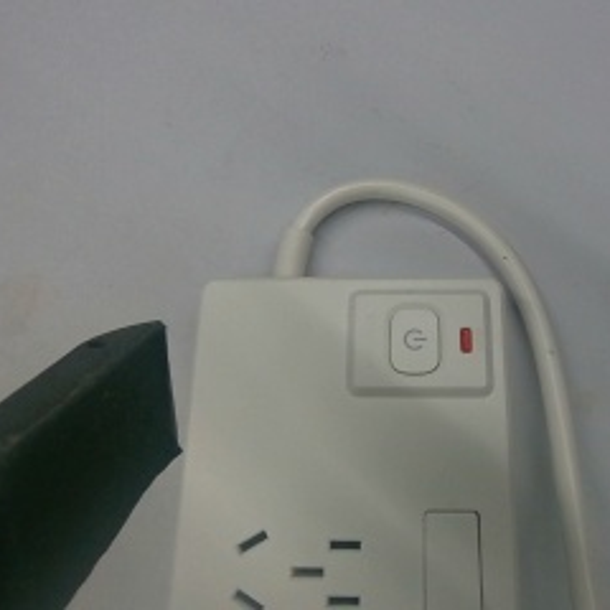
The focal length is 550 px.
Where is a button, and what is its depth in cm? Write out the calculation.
Location: (413, 324)
Endpoints: (414, 308), (414, 374)
Apparent span = 374 - 308 = 66 px
Real span: about 1.8 cm
Depth = focal length * real span / apparent span = 550 * 1.8 / 66 = 15.0 cm
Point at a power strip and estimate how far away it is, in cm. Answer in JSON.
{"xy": [346, 514], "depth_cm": 13.8}
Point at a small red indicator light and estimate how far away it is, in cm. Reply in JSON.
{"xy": [466, 331], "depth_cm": 14.8}
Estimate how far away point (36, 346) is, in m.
0.18
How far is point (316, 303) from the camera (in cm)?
15.4
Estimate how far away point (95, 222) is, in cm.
19.2
